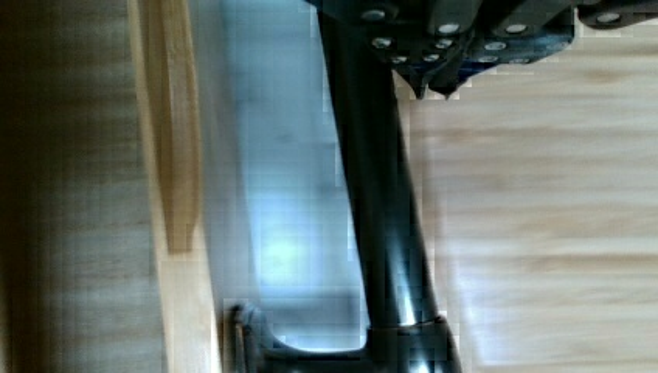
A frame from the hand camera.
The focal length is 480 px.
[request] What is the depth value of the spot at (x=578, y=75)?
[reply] 230 mm
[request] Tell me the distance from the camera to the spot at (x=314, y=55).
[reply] 224 mm
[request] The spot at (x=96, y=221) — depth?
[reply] 213 mm
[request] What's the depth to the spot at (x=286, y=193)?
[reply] 217 mm
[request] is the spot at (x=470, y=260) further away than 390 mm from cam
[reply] No
